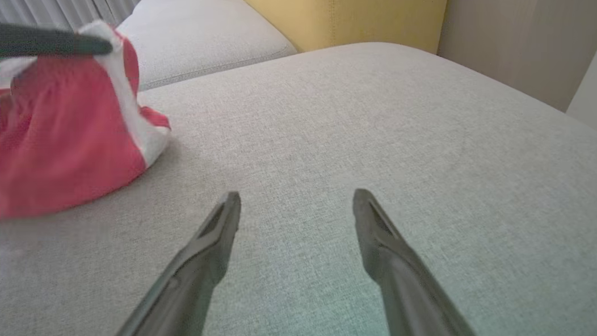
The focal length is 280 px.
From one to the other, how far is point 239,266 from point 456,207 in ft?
0.488

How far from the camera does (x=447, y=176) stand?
21.0cm

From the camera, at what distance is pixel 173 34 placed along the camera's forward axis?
711 millimetres

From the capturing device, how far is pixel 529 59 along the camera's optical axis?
552 mm

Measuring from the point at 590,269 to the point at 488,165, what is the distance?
0.291 ft

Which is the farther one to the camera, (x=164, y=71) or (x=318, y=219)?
(x=164, y=71)

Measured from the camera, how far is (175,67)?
1.920ft

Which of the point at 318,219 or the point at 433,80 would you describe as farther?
the point at 433,80

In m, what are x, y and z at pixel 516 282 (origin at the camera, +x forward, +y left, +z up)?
(0.153, -0.121, -0.064)

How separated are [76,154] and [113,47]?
79 millimetres

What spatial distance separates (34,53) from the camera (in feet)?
0.477

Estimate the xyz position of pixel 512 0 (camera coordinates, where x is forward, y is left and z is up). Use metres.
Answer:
(0.522, -0.400, 0.312)

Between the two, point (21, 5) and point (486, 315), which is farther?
point (21, 5)

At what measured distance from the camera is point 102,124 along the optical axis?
19.0cm

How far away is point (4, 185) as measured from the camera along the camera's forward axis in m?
0.174

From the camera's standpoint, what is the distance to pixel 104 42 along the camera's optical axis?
0.166m

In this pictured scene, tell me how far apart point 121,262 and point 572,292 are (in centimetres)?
26.6

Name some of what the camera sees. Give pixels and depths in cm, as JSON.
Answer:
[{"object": "cloth", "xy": [54, 137], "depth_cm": 17.8}]
